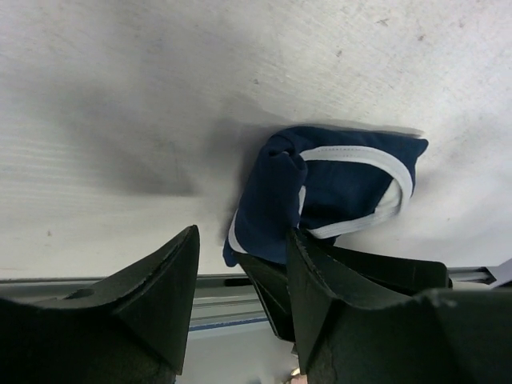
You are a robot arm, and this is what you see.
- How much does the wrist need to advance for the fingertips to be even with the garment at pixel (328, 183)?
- 4.3cm
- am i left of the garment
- Yes
